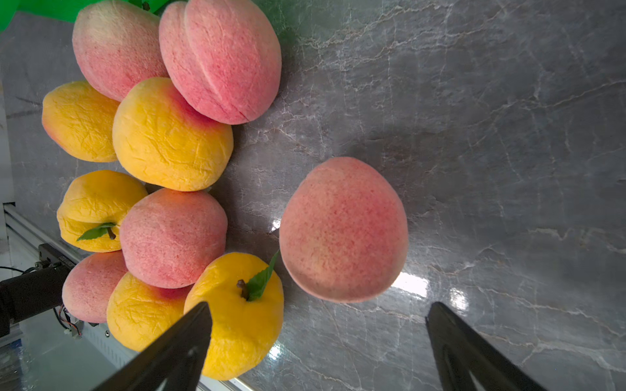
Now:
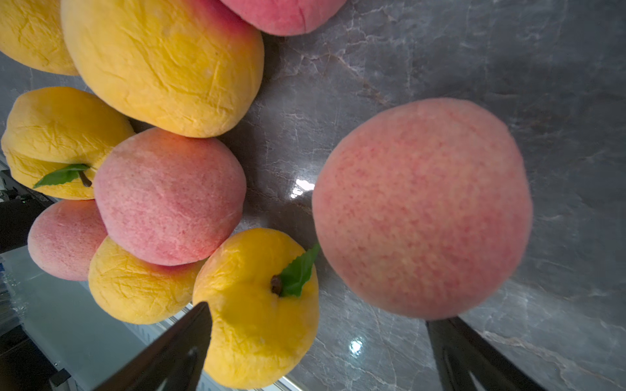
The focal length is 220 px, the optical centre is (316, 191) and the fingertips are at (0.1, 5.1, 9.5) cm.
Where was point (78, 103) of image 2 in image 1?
[112, 180]
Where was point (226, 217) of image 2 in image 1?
[210, 246]
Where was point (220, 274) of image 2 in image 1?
[202, 284]
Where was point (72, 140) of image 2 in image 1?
[106, 205]
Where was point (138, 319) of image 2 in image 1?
[142, 343]
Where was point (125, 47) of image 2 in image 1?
[145, 143]
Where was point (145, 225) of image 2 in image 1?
[151, 253]
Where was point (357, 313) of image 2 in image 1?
[320, 320]
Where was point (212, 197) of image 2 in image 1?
[198, 230]
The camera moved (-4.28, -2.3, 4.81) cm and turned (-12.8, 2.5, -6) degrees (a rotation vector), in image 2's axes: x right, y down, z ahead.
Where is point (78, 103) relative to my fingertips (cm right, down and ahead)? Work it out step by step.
Same point in image 1: (112, 180)
Lens distortion: small
Corrected for the turn = (112, 180) rotated by (12.8, -2.5, 6) degrees = (88, 103)
Shift in x = 88 - 78 = 10 px
Pixels from centre = 88 - 316 = -228 px
Depth = (focal length * move right - pixels from centre * move ahead) / shift = (220 * (-4.28) - (-228) * 4.81) / 10 = (-941.6 - (-1096.68)) / 10 = 155.08 / 10 = 15.5 cm
Right of the camera: about -16.9 cm
Down from the camera: about -5.8 cm
From the fingertips = (right, down, depth) - fingertips = (-16.9, -5.8, 15.5) - (0.1, 5.1, 9.5) = (-17.0, -10.9, 6.0) cm
Is that point where the fingertips would close? no
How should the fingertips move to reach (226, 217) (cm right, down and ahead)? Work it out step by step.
Same point in image 1: (210, 246)
Lens distortion: small, but non-square pixels can throw off triangulation
Estimated depth: about 13.5 cm
Right of the camera = (x - centre x) * depth / focal length = (226 - 316) * 13.5 / 220 = -5.5 cm
Down from the camera = (y - centre y) * depth / focal length = (217 - 191) * 13.5 / 220 = 1.6 cm
From the fingertips = (right, down, depth) - fingertips = (-5.5, 1.6, 13.5) - (0.1, 5.1, 9.5) = (-5.6, -3.5, 4.0) cm
Is that point where the fingertips would close? no
